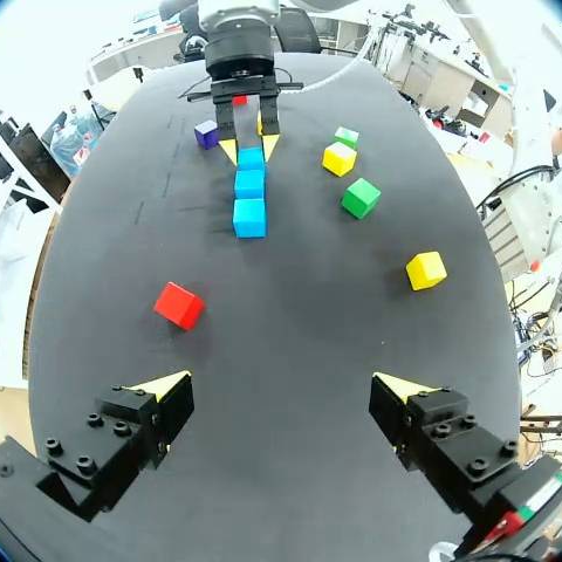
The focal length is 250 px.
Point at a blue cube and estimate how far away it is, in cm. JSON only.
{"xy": [249, 216], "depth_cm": 23.3}
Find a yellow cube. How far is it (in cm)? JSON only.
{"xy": [426, 272], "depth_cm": 21.5}
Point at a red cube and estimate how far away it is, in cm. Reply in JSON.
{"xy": [179, 305], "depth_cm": 20.2}
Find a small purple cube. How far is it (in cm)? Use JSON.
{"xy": [205, 131], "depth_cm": 28.4}
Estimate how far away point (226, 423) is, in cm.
19.4
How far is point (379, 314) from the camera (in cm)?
23.1
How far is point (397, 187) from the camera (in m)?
0.291
